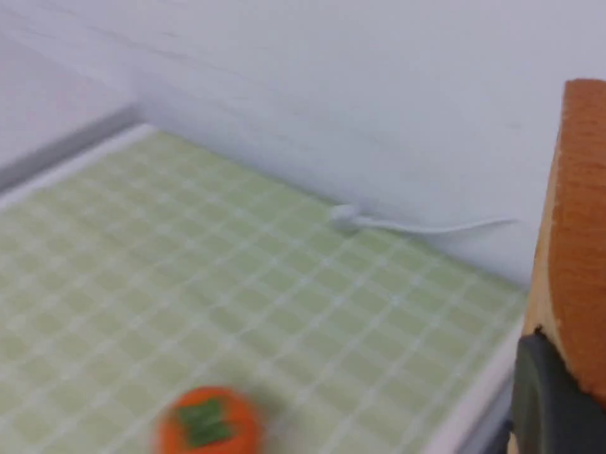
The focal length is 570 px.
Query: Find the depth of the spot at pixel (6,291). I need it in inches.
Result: The camera is 26.9 in from the spot at pixel (6,291).
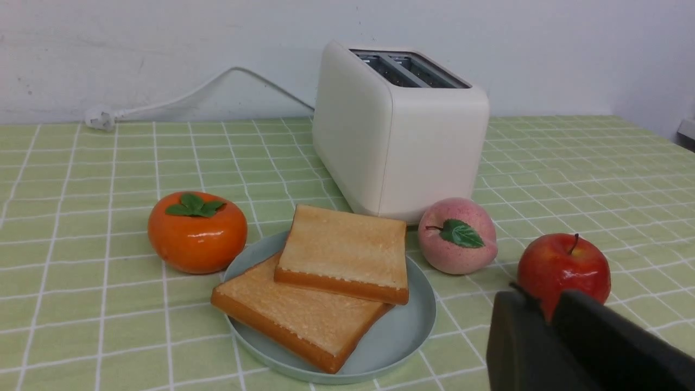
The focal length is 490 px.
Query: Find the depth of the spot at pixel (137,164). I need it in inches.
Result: The camera is 23.2 in from the spot at pixel (137,164).
